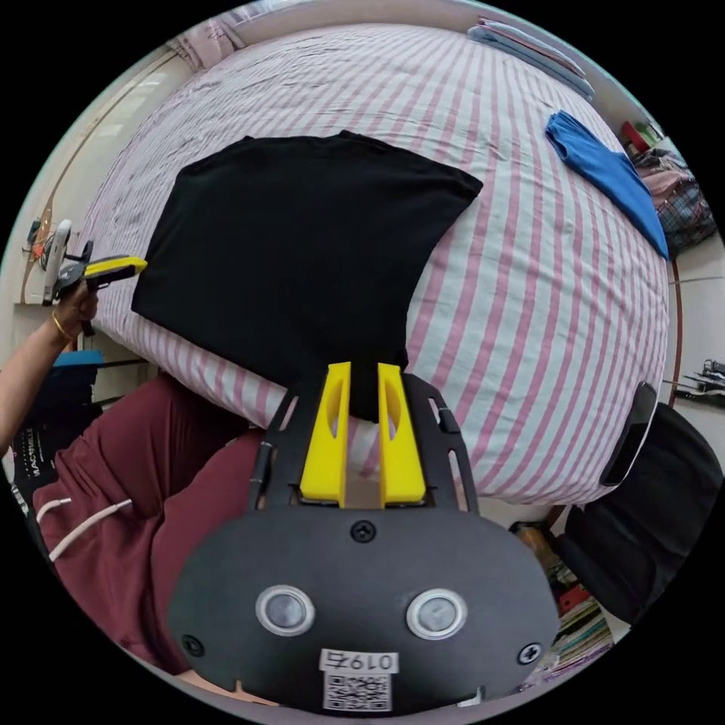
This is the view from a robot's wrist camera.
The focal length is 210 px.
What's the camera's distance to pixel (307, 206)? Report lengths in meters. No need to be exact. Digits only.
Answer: 0.22
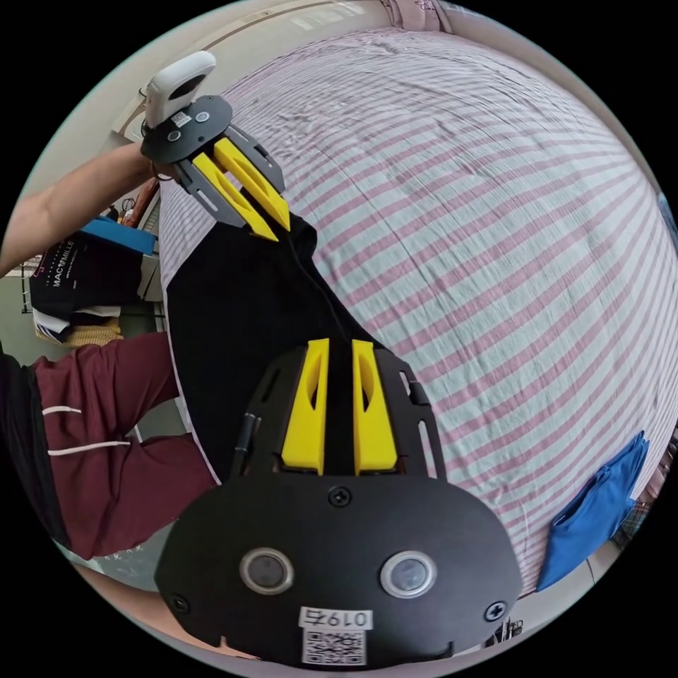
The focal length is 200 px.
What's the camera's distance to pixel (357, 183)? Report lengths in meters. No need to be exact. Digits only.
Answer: 0.22
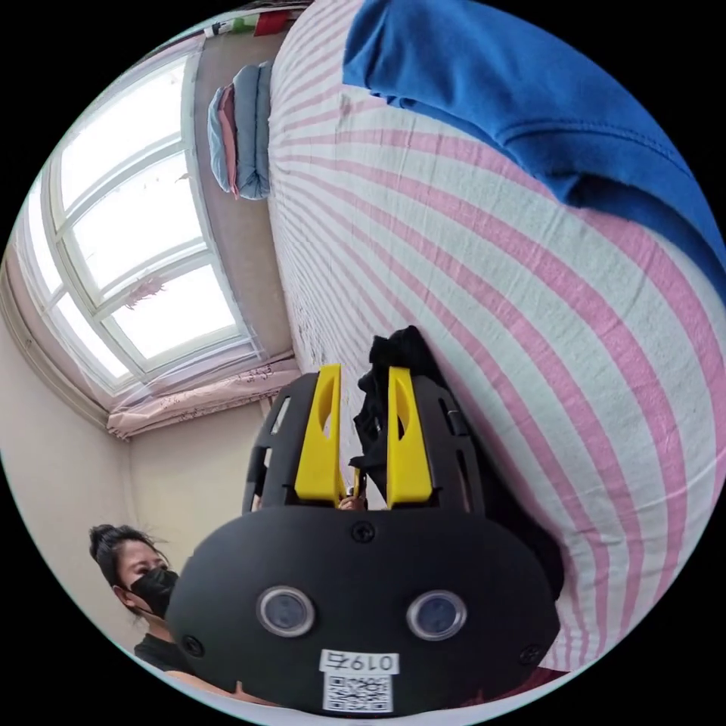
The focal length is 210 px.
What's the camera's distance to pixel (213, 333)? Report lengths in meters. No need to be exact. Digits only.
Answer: 1.95
